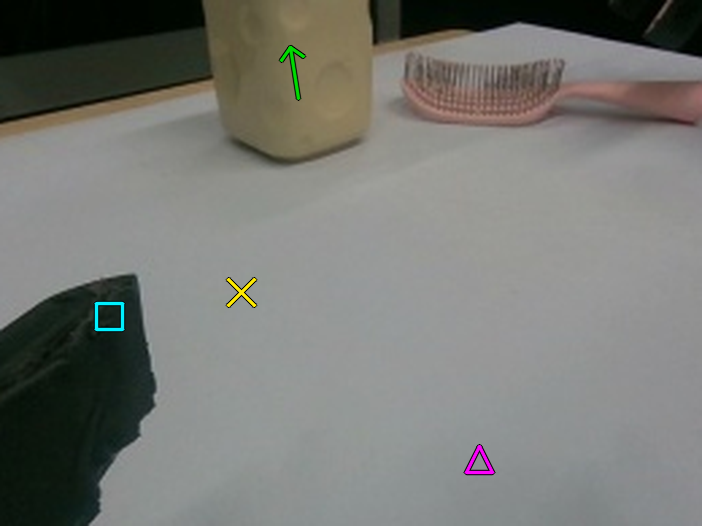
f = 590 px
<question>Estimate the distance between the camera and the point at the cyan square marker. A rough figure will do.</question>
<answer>approximately 81 mm</answer>
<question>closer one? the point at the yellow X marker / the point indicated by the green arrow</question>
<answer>the point at the yellow X marker</answer>
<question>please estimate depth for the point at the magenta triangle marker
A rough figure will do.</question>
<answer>approximately 179 mm</answer>
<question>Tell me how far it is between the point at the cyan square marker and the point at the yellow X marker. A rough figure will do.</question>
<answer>approximately 177 mm</answer>
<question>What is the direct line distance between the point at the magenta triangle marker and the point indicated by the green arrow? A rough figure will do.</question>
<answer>approximately 245 mm</answer>
